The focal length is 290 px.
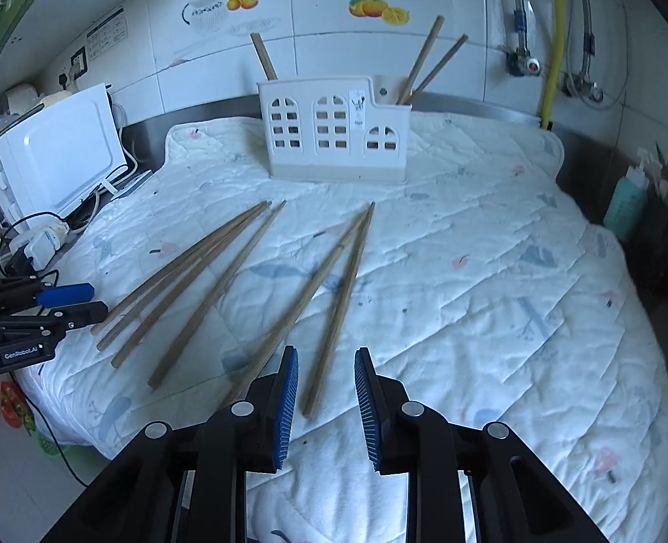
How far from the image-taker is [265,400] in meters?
0.08

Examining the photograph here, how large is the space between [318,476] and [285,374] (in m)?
0.07

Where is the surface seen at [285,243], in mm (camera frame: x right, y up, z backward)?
(-45, 27, -269)

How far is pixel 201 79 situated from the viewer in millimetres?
449

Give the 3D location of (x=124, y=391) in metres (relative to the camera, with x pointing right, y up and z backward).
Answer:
(-0.148, -0.084, -0.150)

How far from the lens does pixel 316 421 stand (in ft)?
0.47

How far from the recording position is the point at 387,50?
372 millimetres

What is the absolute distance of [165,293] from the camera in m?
0.22

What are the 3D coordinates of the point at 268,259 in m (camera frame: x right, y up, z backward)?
(-0.058, 0.011, -0.251)

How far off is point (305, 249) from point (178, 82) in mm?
533

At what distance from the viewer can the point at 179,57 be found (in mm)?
412

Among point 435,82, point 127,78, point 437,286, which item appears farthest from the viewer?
point 127,78

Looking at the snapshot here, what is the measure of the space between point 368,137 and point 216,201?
0.21 m

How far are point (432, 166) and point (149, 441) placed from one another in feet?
1.53

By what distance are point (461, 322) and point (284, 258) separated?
0.513 feet

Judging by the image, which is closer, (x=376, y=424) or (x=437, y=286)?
(x=376, y=424)

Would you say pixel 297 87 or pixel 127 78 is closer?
pixel 297 87

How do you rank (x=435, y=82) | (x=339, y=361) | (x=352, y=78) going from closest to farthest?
(x=339, y=361)
(x=352, y=78)
(x=435, y=82)

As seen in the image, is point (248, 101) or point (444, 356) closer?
point (444, 356)

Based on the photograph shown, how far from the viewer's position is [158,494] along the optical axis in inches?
1.61

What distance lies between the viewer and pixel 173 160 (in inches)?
20.36

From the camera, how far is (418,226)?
283 mm
